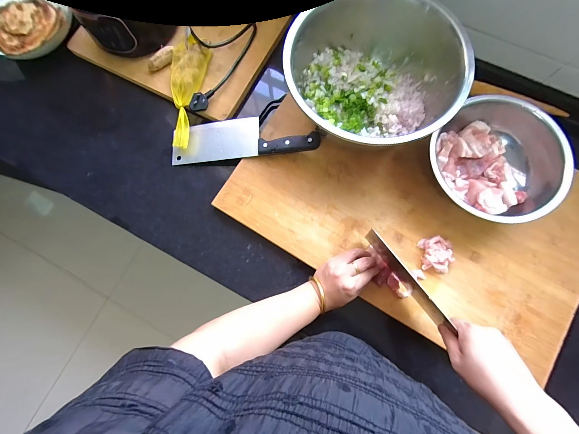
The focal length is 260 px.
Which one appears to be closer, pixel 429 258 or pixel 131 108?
pixel 429 258

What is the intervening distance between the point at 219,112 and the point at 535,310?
2.087 feet

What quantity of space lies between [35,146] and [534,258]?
3.052 ft

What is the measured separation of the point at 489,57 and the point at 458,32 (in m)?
0.155

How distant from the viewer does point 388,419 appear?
0.543ft

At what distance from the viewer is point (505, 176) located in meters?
0.433

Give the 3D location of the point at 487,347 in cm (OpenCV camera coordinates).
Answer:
(21.8, 14.4, 28.7)

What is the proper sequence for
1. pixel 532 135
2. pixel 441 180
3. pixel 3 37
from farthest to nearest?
pixel 3 37
pixel 532 135
pixel 441 180

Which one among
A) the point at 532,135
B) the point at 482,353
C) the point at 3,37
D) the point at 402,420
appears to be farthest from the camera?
the point at 3,37

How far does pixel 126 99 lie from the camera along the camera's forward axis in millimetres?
540

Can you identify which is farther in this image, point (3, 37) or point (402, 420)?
point (3, 37)

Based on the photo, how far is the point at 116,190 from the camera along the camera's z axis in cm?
50.1

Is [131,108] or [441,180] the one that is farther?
[131,108]

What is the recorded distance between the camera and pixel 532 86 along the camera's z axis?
47.6cm

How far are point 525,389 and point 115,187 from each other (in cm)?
66.3

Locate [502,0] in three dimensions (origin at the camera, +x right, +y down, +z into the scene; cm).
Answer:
(34.4, -34.9, 42.0)

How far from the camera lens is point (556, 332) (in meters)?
0.403

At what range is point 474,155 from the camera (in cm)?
42.8

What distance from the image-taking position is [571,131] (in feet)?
1.609

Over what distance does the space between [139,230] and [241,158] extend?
235mm

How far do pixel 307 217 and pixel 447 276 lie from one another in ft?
0.811

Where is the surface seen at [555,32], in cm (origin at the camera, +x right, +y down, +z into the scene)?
(41.8, -29.0, 40.9)

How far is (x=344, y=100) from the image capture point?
460 mm
